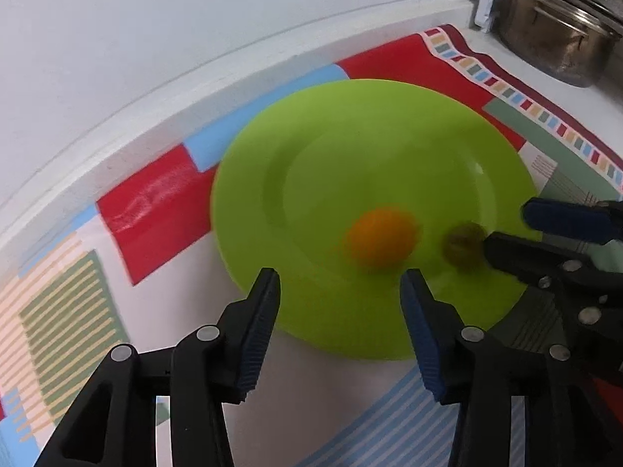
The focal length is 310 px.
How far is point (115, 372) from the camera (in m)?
0.054
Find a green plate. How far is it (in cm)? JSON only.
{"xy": [343, 138], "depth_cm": 22.3}
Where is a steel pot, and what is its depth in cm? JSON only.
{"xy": [558, 33], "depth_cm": 27.4}
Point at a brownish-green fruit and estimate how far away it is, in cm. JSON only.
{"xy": [463, 245], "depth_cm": 16.8}
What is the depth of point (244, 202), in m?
0.180
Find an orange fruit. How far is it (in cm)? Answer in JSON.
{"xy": [382, 241], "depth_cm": 15.8}
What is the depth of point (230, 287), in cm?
16.6
